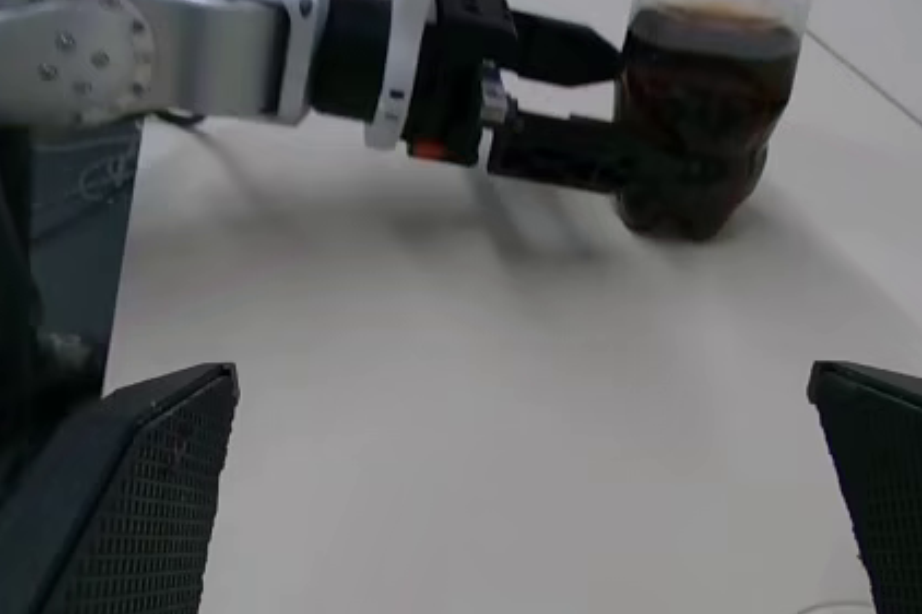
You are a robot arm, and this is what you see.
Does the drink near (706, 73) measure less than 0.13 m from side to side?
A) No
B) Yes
B
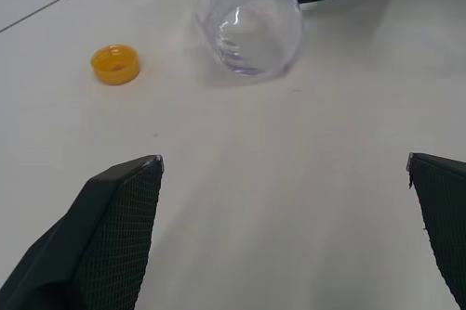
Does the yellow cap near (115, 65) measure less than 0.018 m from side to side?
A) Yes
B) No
B
